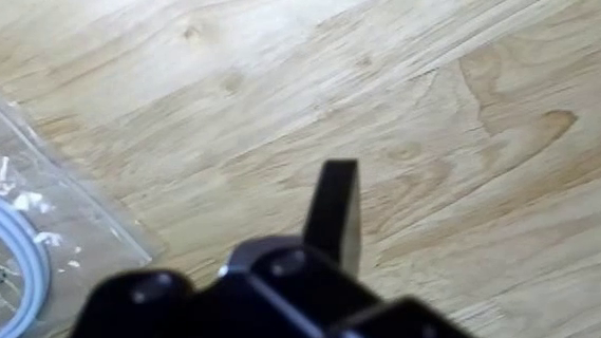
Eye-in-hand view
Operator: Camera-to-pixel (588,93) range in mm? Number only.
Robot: 414
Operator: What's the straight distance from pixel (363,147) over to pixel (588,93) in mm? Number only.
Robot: 133
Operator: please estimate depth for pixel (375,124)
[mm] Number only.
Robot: 445
